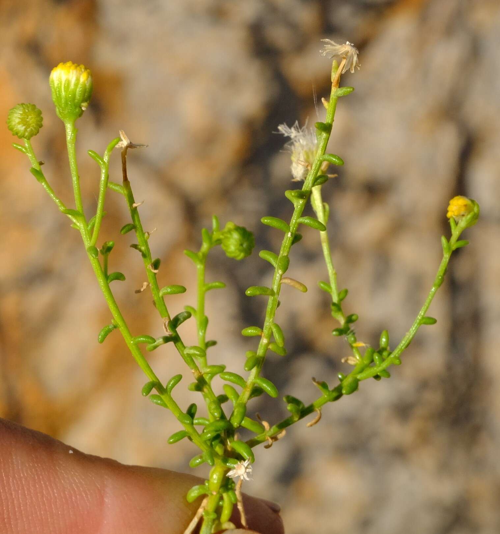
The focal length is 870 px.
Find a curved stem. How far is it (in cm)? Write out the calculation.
Position in the image: (289, 240)
Edge pixels: (244, 402), (334, 63)
Apparent size = √((334 - 244)² + (402 - 63)²) = 351 px
Physical size ≈ 4.5 cm
Depth = focal length · physical size / apparent size = 870 · 4.5 / 351 = 11.2 cm
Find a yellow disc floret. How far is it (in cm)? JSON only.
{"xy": [70, 89], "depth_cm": 11.1}
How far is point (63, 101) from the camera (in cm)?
11.2
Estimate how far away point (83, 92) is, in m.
0.112
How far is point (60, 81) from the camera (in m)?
0.111
